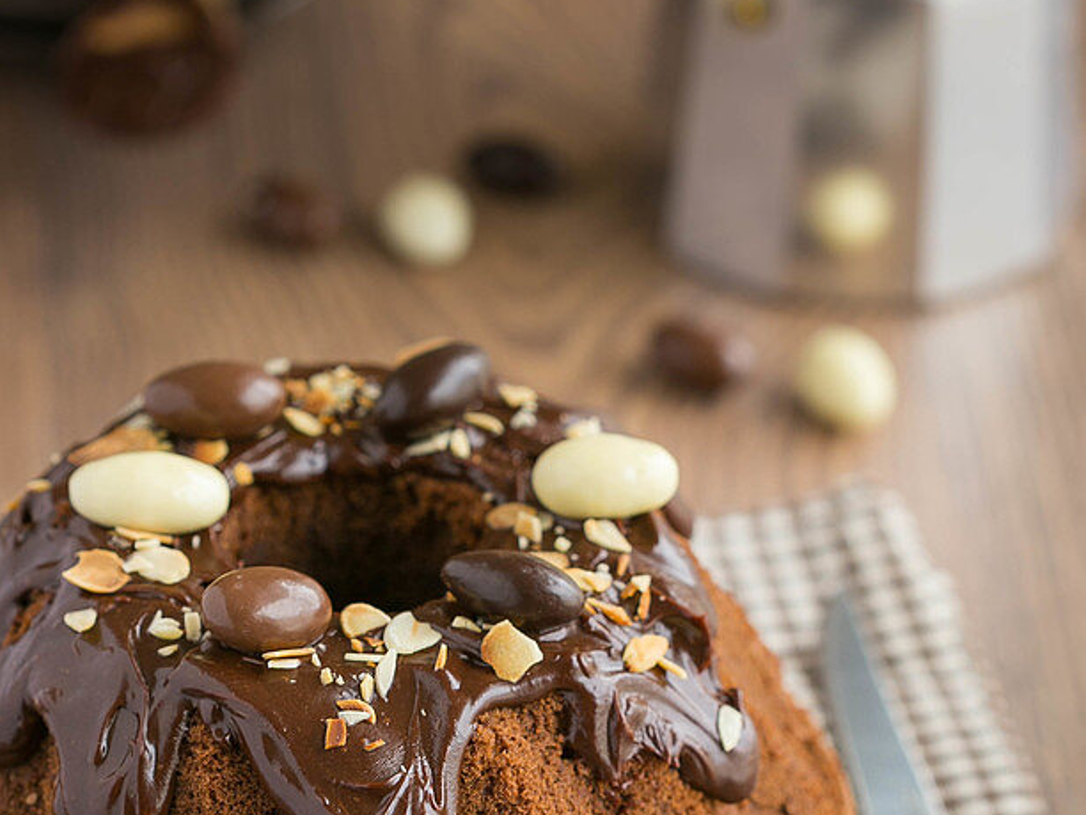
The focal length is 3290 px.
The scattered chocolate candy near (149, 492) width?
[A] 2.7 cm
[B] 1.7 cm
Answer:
[B] 1.7 cm
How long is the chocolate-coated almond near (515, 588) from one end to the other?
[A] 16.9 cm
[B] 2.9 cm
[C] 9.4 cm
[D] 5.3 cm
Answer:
[B] 2.9 cm
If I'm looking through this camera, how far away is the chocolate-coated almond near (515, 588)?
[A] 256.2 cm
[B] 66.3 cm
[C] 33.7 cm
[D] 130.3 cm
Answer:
[B] 66.3 cm
